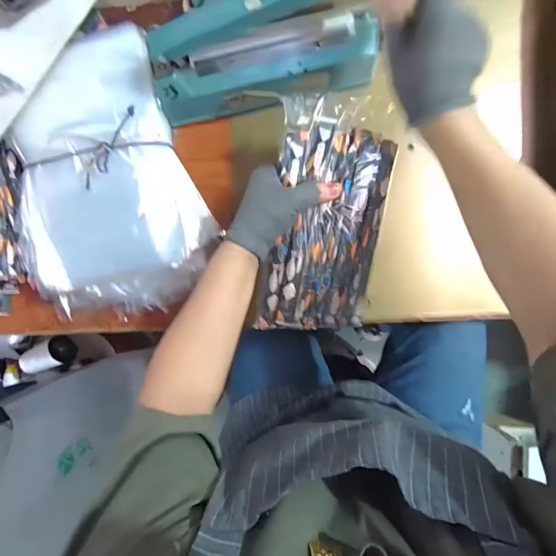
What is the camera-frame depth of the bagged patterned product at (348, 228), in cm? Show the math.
Edge pixels: (332, 94), (301, 329)
True size across the line of sight ≈ 27.9 cm
Size in the image = √((332 − 301)² + (329 − 94)²) = 237 px
Focal length ≈ 340 px
Distance from the camera = focal length × true size ÷ size in the image = 340 × 27.9 ÷ 237 = 40.0 cm
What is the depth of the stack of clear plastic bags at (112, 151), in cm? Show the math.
Edge pixels: (71, 44), (173, 304)
True size across the line of sight ≈ 38.8 cm
Size in the image = √((173 − 71)² + (304 − 44)²) = 279 px
Distance from the camera = focal length × true size ÷ size in the image = 340 × 38.8 ÷ 279 = 47.3 cm
